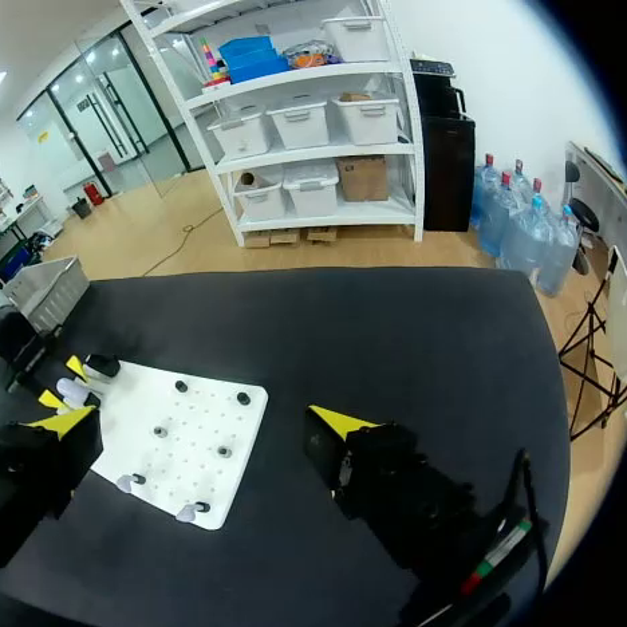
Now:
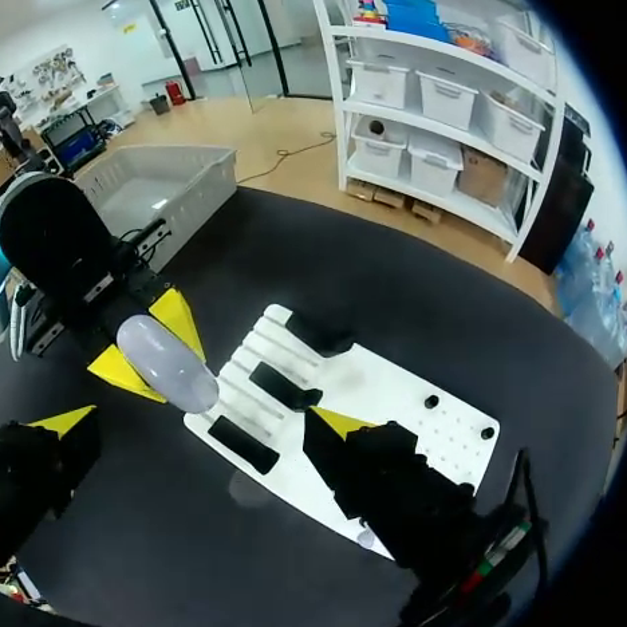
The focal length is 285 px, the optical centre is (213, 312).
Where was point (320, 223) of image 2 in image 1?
[132, 291]
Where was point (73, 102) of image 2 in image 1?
[4, 219]
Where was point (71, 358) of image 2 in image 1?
[0, 419]
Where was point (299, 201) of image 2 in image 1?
[123, 280]
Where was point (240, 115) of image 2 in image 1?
[150, 203]
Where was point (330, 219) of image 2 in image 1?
[138, 286]
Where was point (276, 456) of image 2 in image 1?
hidden
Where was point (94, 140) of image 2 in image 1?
[29, 253]
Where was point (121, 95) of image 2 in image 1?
[46, 205]
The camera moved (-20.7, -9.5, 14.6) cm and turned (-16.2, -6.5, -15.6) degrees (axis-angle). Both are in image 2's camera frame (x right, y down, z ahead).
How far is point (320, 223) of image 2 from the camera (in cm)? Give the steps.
In image 1: (132, 291)
Lens distortion: too large to triangulate
Estimated depth ≈ 35.5 cm
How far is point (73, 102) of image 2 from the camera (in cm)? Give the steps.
In image 1: (4, 219)
Lens distortion: too large to triangulate
Estimated depth ≈ 276.5 cm
